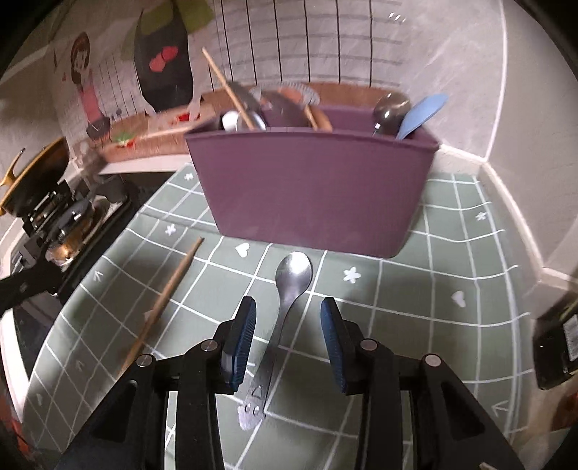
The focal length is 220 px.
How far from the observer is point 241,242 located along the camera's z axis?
0.20 metres

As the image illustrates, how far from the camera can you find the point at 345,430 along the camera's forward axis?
0.10m

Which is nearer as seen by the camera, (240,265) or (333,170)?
(333,170)

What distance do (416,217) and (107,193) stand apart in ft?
1.39

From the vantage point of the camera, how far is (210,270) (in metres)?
0.19

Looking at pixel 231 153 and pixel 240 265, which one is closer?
pixel 231 153

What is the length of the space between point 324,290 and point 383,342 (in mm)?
60

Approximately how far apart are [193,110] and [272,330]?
387 millimetres

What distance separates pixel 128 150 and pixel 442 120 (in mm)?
665

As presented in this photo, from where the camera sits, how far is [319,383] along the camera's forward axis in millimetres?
121

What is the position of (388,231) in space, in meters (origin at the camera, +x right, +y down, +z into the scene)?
(0.077, -0.010, 0.158)

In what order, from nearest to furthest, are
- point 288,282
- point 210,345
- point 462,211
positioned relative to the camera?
point 210,345 < point 288,282 < point 462,211

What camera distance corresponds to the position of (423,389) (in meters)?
0.05

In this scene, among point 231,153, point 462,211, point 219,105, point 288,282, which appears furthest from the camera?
point 219,105

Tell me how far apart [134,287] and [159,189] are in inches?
6.41

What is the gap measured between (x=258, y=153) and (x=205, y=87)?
275 mm

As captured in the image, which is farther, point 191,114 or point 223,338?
point 191,114

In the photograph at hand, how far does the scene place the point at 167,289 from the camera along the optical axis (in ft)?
0.57

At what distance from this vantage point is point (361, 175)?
0.428ft

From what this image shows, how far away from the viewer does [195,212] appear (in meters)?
0.25

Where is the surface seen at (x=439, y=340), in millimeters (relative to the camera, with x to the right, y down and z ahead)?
(112, 71, 126)

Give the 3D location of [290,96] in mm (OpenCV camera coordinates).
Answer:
(3, -210, 263)

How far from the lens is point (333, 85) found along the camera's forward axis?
233 mm
